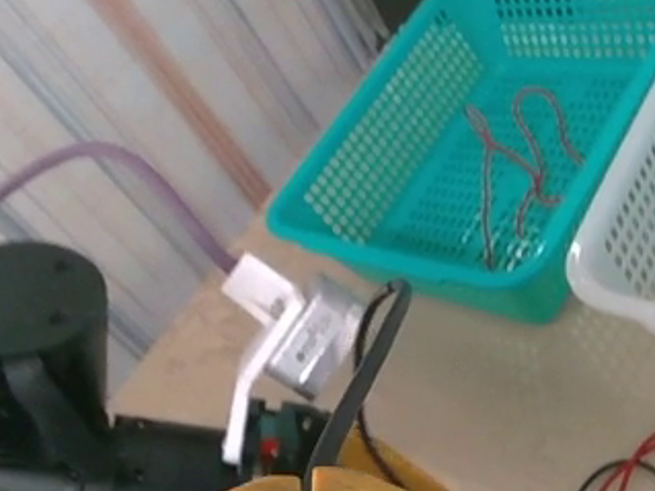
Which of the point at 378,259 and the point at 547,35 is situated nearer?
the point at 378,259

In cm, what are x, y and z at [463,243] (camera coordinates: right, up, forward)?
(11.6, 0.2, 69.6)

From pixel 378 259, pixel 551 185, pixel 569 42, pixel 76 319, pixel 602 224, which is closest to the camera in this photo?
pixel 76 319

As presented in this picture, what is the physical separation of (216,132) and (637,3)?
45.2 centimetres

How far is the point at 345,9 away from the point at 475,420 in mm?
583

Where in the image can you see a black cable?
(368, 358)

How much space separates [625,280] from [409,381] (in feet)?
0.624

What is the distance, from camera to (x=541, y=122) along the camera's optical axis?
747 mm

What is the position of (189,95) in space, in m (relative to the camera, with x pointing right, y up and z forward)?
(-0.150, 0.163, 0.872)

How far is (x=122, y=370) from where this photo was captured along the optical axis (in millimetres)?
879

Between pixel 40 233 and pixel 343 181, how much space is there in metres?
0.304

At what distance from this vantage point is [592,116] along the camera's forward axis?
0.722 metres

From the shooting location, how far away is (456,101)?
0.806 metres

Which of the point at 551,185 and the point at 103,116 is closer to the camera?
the point at 551,185

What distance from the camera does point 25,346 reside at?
251 mm

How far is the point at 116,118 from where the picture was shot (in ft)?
2.675

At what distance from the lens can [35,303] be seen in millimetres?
265

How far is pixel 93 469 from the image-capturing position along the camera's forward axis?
29.5cm
